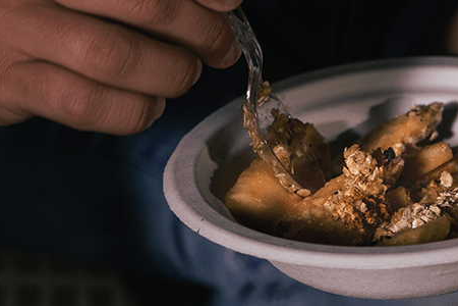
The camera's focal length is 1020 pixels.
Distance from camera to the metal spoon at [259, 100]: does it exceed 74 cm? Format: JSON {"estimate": false}
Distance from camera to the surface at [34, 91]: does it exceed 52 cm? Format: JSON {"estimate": false}
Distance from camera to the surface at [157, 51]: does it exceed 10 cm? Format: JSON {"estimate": true}
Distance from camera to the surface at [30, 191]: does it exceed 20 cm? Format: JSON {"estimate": true}
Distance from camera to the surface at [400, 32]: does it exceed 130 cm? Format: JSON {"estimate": false}
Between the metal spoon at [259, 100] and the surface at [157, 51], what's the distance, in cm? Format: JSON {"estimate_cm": 5.7}
